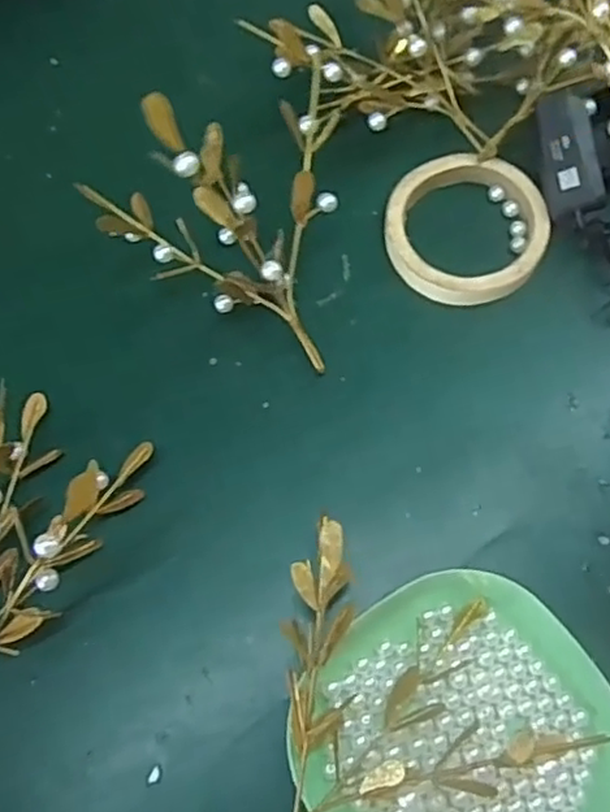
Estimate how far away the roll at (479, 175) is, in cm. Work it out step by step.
Edges: (383, 229), (551, 229)
Real span ≈ 10.3 cm
Span in pixels = 551 - 383 = 168 px
Focal length ≈ 760 px
Distance = focal length * real span / span in pixels = 760 * 10.3 / 168 = 46.6 cm
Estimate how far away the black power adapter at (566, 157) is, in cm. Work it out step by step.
Edges: (553, 93), (578, 214)
Real span ≈ 7.4 cm
Span in pixels = sqrt((578 - 553)^2 + (214 - 93)^2) = 124 px
Distance = focal length * real span / span in pixels = 760 * 7.4 / 124 = 45.4 cm
